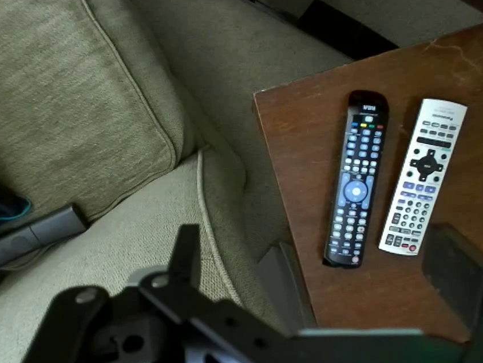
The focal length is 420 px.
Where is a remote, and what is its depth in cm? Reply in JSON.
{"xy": [440, 118], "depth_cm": 48.0}
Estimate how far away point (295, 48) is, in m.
1.068
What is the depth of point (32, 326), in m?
0.499
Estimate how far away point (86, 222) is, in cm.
69.9
